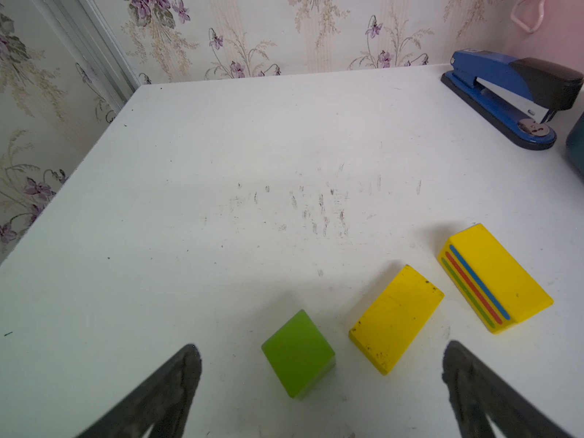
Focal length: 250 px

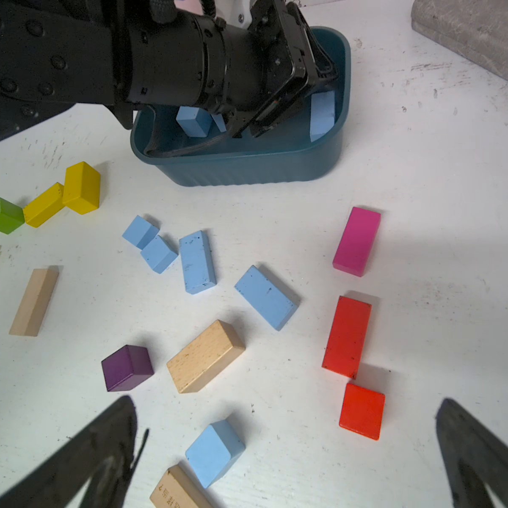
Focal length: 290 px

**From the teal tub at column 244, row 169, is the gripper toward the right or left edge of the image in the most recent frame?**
Right

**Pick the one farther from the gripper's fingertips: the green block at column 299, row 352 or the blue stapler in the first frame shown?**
The blue stapler

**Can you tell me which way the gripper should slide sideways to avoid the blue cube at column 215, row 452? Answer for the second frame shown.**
Right

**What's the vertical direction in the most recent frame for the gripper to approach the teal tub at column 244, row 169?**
Up

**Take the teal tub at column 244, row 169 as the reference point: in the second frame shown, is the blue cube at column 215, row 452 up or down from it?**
Down

